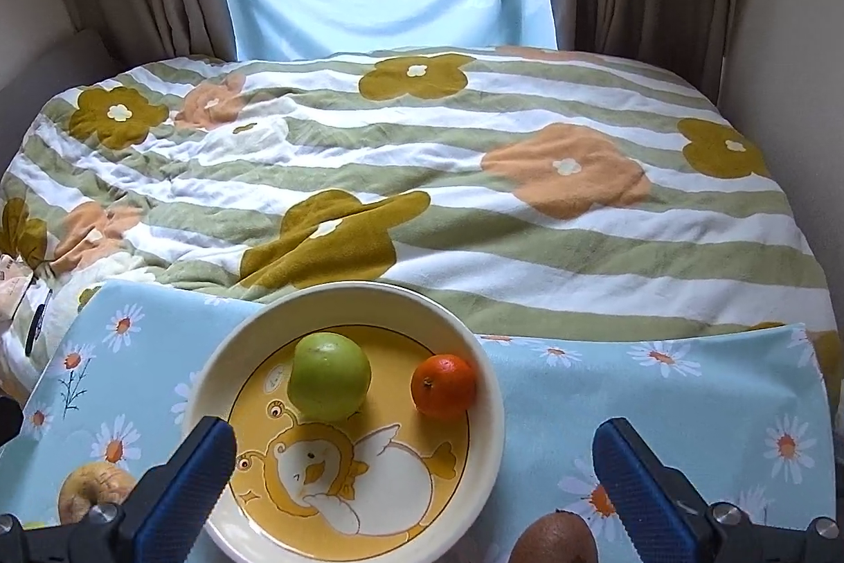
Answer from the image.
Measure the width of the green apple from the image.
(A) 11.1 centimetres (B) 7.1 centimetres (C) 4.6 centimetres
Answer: (C) 4.6 centimetres
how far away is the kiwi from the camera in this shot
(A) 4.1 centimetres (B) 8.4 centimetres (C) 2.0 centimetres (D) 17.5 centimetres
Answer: (D) 17.5 centimetres
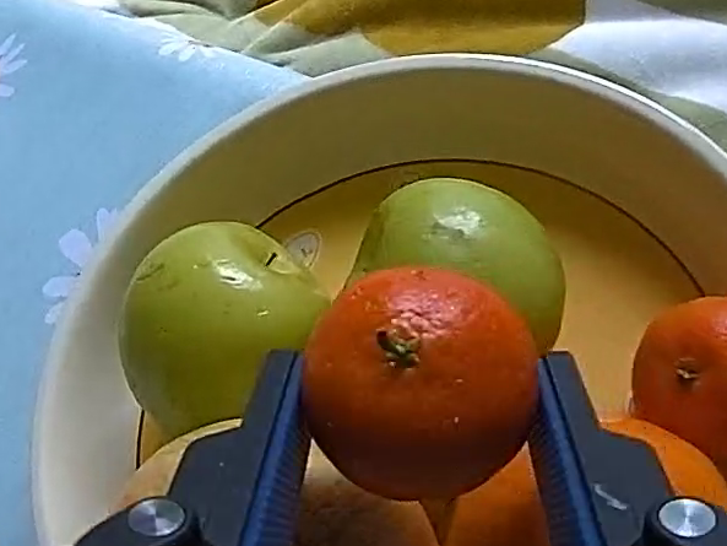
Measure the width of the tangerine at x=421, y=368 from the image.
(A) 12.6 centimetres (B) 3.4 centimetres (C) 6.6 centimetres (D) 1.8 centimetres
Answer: (B) 3.4 centimetres
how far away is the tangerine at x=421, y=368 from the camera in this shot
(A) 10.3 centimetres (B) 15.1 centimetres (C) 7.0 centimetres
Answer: (A) 10.3 centimetres
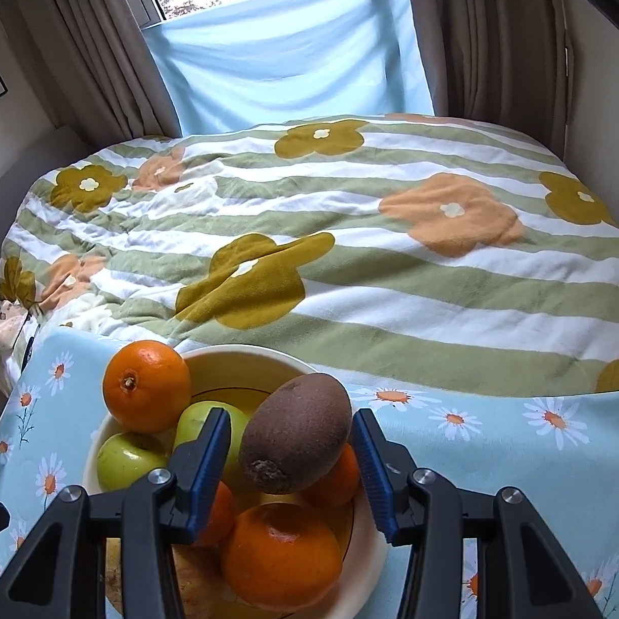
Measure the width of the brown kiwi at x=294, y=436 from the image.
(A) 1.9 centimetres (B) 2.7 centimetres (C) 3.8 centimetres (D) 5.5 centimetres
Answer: (C) 3.8 centimetres
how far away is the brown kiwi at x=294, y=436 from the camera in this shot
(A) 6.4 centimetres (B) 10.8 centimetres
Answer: (B) 10.8 centimetres
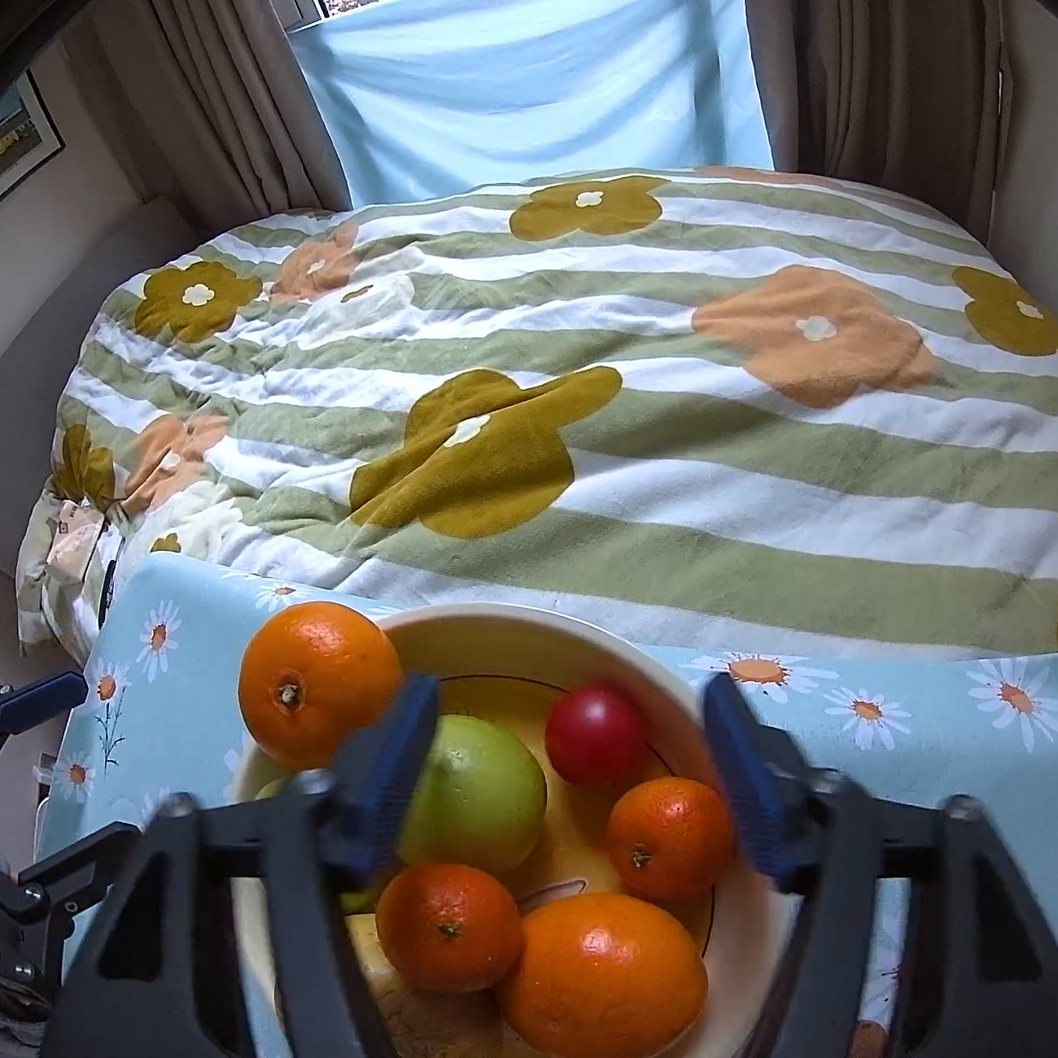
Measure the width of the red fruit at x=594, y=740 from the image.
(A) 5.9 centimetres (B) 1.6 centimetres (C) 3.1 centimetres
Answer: (C) 3.1 centimetres
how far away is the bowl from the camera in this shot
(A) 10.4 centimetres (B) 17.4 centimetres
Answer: (B) 17.4 centimetres
